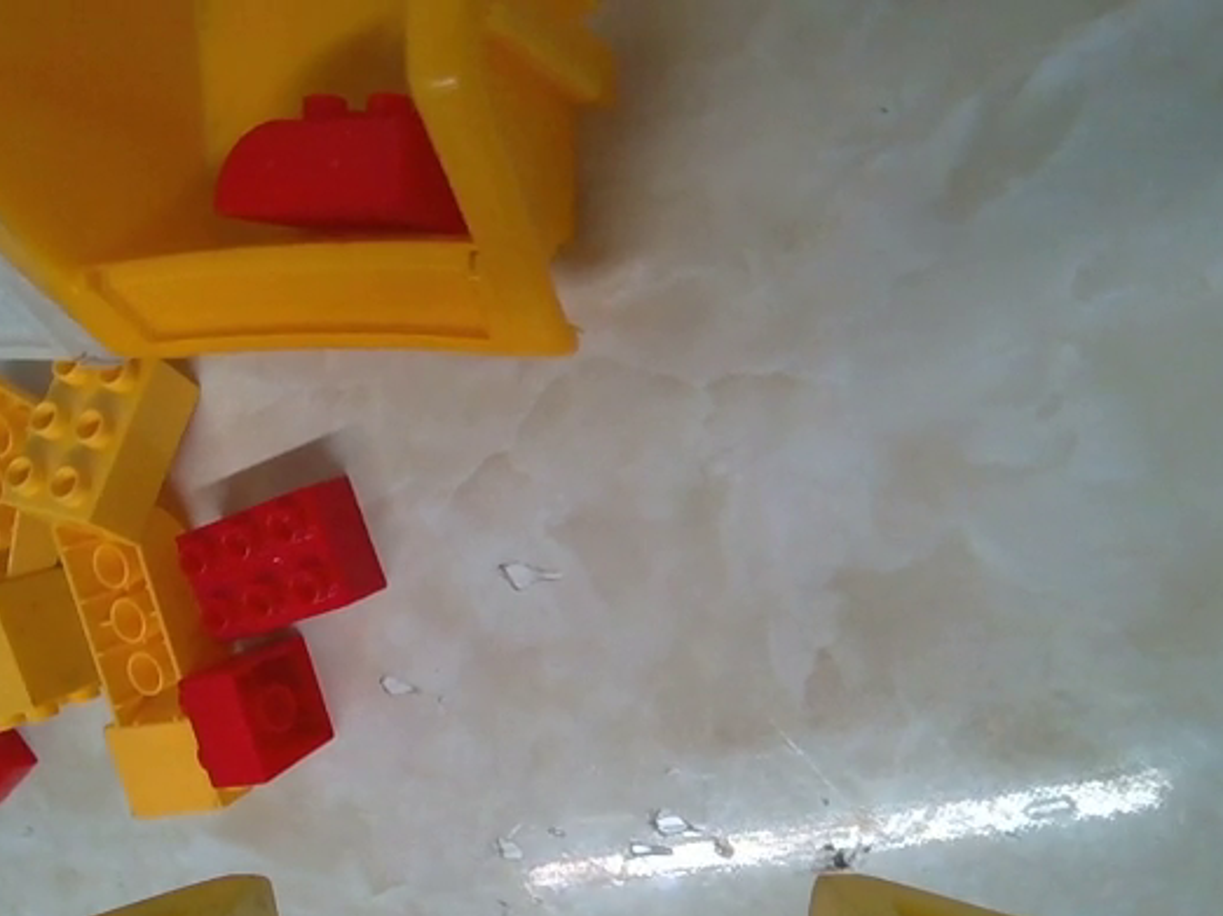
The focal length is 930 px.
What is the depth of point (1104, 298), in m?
0.171
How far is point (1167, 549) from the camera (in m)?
0.176
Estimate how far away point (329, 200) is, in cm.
19.0
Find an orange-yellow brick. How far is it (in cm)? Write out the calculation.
Location: (106, 427)
Edges: (33, 412), (169, 468)
Size in the image = √((169 − 33)² + (468 − 412)²) = 147 px
Physical size ≈ 3.7 cm
Distance = focal length × physical size / size in the image = 930 × 3.7 / 147 = 23.4 cm
